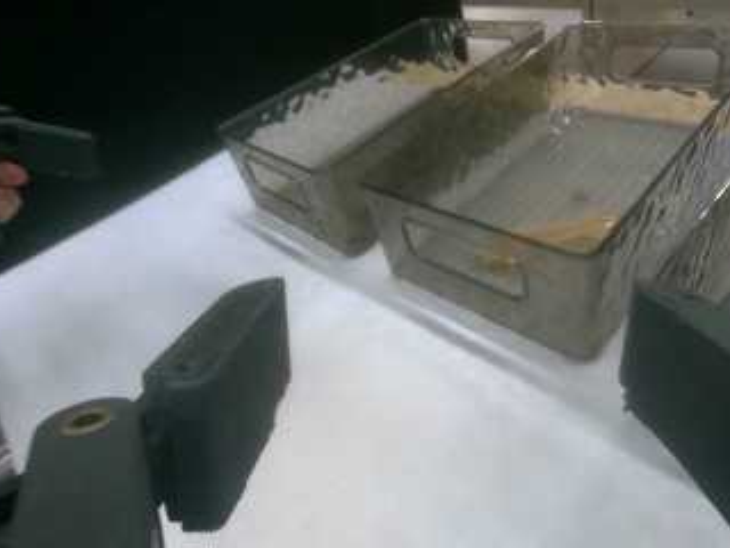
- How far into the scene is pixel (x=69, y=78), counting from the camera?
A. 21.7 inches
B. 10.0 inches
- A
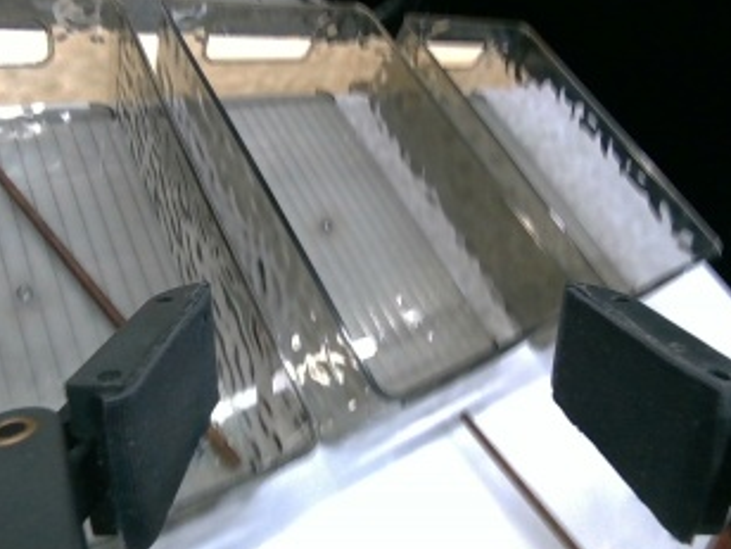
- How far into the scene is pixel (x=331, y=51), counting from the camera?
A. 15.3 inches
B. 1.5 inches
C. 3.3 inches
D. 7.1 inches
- A
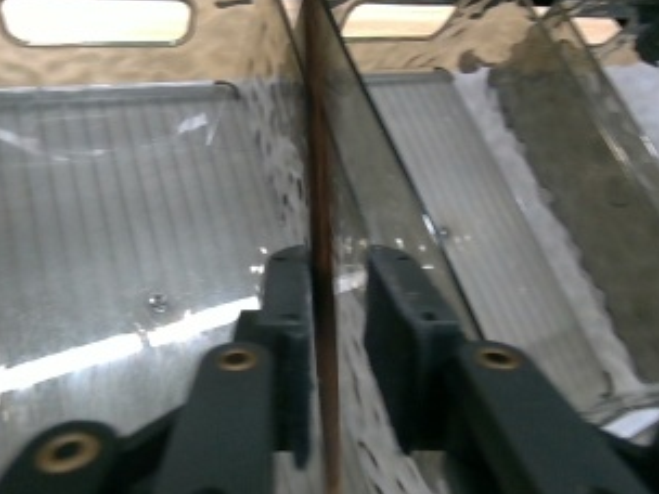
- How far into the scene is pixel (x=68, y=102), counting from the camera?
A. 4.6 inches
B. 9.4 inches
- B
